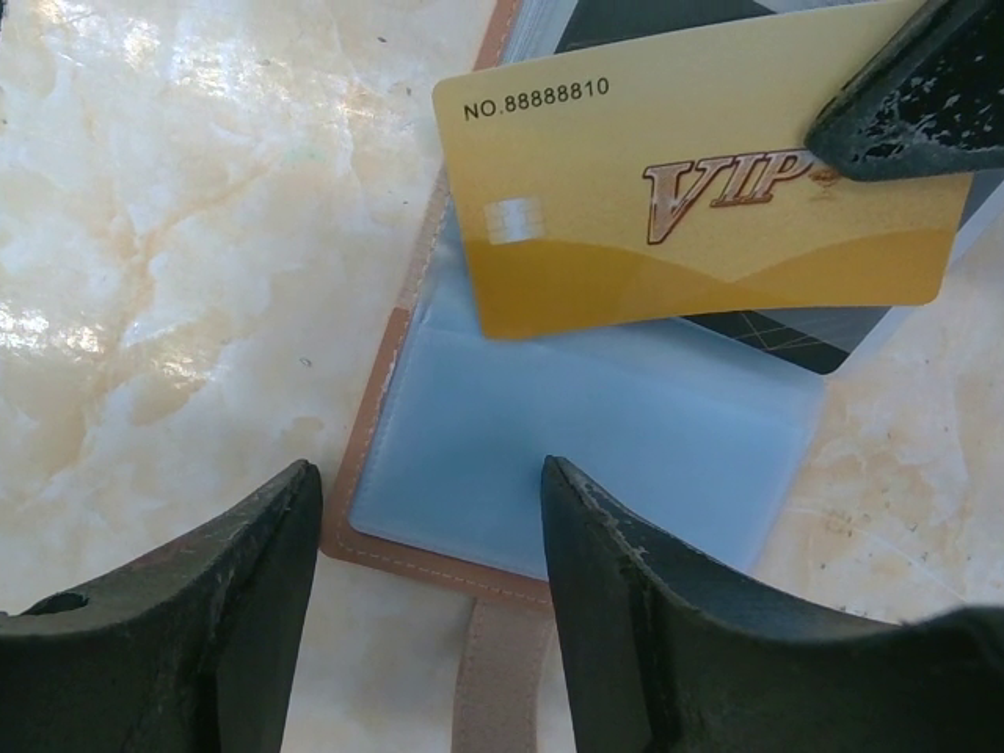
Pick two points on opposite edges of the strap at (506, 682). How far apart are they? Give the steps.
True size: about 2.0 cm
Opposite edges: (459, 675), (537, 687)
Size in the image = sqrt((537 - 459)^2 + (687 - 675)^2) = 79 px
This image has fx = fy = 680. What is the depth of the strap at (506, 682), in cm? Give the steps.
Distance from the camera = focal length * true size / size in the image = 680 * 2.0 / 79 = 17.2 cm
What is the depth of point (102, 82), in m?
0.13
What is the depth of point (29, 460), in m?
0.14
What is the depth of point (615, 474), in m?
0.15
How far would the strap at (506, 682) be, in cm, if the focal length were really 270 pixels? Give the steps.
Distance from the camera = focal length * true size / size in the image = 270 * 2.0 / 79 = 6.8 cm
